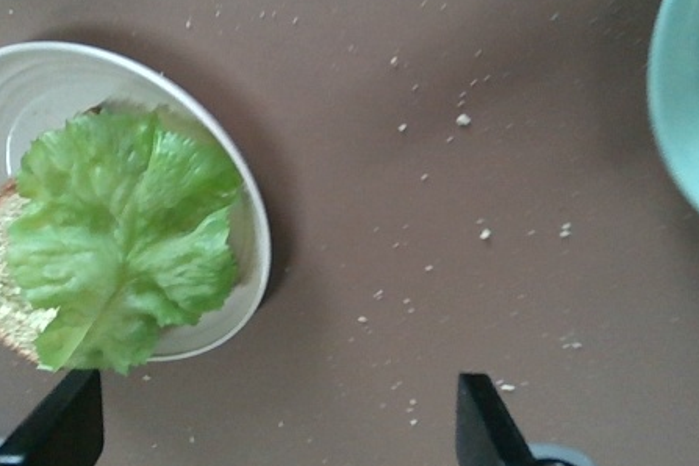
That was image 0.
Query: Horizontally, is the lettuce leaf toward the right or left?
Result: left
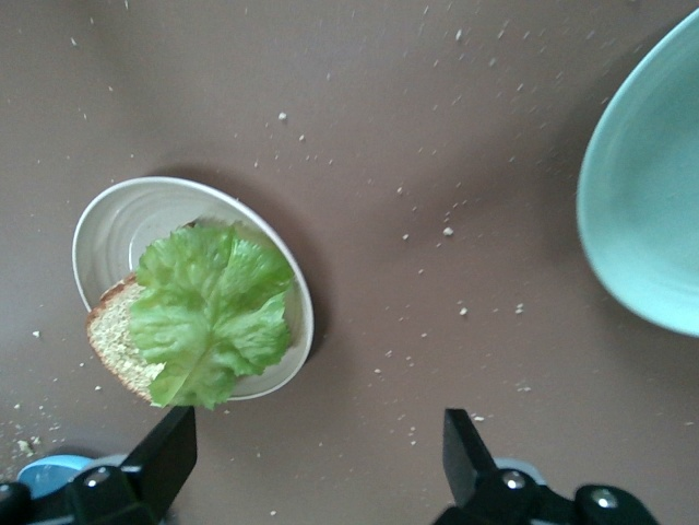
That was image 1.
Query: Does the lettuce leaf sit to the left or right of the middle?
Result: left
